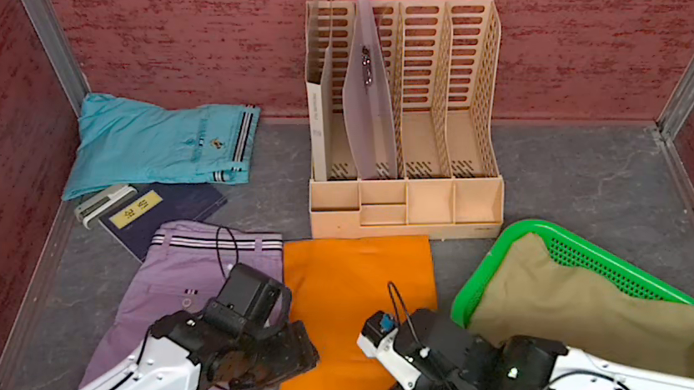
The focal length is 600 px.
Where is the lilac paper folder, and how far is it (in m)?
(370, 128), 1.201 m
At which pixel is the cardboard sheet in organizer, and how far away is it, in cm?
(318, 93), 86.4 cm
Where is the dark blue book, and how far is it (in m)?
(135, 226), 1.050 m
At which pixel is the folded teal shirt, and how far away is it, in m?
(123, 142), 1.155 m
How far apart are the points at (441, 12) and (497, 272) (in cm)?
46.2
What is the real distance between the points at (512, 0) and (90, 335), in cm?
88.6
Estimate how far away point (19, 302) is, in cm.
102.2
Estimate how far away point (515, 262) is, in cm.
93.1
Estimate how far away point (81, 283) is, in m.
1.003
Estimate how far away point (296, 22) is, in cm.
107.3
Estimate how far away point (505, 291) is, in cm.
91.8
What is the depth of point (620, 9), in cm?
106.5
